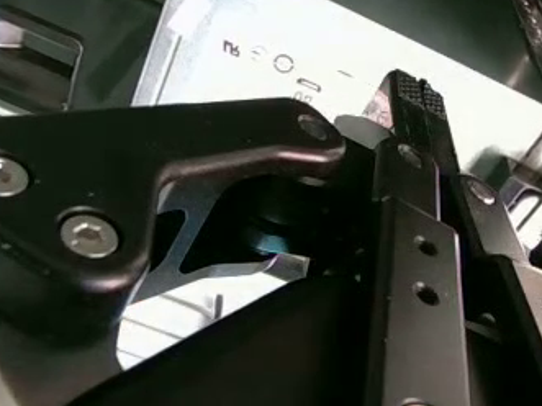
Guess how far the point at (94,154) is from the lens.
A) 5 cm
B) 1 cm
C) 9 cm
D) 3 cm
Answer:
C
Any idea how far the point at (17,102) is from the point at (431,396)?
A) 10 cm
B) 20 cm
Answer:
B
Does the point at (17,102) or the point at (189,198) sit farther from the camera?
A) the point at (17,102)
B) the point at (189,198)
Answer:
A
